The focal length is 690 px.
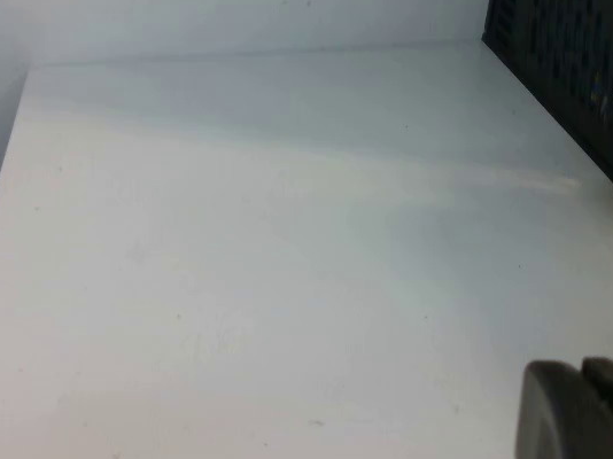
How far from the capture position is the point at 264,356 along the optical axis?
0.963 feet

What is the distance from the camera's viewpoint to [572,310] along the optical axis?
32.9 centimetres

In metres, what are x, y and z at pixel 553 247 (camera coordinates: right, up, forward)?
(0.129, -0.009, 0.365)

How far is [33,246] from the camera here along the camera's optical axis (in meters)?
0.345

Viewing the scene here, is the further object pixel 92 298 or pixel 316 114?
pixel 316 114

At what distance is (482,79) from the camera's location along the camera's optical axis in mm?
522

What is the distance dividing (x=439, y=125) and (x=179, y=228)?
197 millimetres

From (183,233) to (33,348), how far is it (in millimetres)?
97

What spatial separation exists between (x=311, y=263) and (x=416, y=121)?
168mm

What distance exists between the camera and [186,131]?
444 millimetres

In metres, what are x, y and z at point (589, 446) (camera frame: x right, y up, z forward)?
(0.033, -0.026, 0.083)

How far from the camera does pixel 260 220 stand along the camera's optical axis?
14.63 inches

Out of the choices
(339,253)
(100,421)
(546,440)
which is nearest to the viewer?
(546,440)

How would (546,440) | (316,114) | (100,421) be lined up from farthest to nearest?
(316,114) > (100,421) > (546,440)

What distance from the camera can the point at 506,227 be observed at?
14.84 inches

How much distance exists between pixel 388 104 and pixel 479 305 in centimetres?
20.0

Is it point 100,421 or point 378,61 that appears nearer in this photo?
point 100,421

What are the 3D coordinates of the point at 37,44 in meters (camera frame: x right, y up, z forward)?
(-0.197, 0.136, 0.512)

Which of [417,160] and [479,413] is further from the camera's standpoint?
[417,160]

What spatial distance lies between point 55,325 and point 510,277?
0.215m

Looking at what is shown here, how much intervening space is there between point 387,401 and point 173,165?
8.01 inches

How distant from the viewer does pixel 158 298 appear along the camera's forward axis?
12.55 inches

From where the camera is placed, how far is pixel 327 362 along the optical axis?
29.3cm
